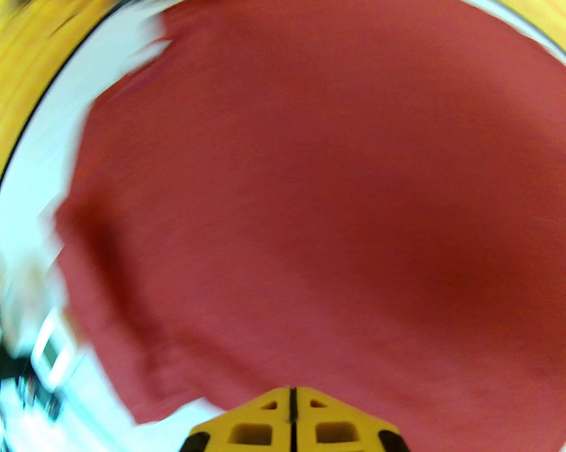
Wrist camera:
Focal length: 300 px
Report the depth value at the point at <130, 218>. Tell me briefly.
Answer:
The depth of the point at <130, 218> is 0.232 m.
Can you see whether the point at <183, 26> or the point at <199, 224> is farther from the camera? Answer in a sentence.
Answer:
Depth comparison of the point at <183, 26> and the point at <199, 224>: the farther is the point at <183, 26>.
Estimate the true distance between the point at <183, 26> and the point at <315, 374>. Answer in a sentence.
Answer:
The point at <183, 26> and the point at <315, 374> sit about 0.382 m from each other.
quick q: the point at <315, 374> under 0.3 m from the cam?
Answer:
Yes
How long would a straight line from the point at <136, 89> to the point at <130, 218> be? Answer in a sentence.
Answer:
The estimated distance from the point at <130, 218> to the point at <136, 89> is 0.148 m.
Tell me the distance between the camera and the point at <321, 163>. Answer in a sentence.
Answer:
The picture puts the point at <321, 163> at a depth of 0.210 m.
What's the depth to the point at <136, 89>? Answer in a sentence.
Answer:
The point at <136, 89> lies at roughly 0.256 m from the camera.
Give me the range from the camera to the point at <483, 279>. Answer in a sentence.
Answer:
By my estimate, the point at <483, 279> is 0.177 m from the camera.
